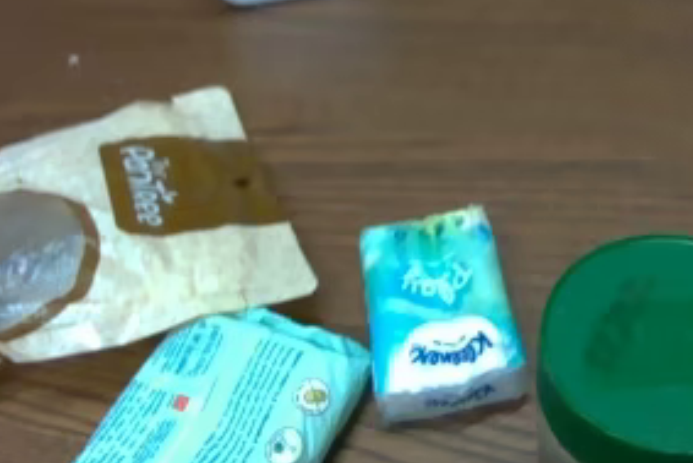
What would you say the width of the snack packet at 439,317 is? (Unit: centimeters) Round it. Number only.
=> 5
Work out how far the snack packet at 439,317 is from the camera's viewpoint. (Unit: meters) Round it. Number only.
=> 0.28
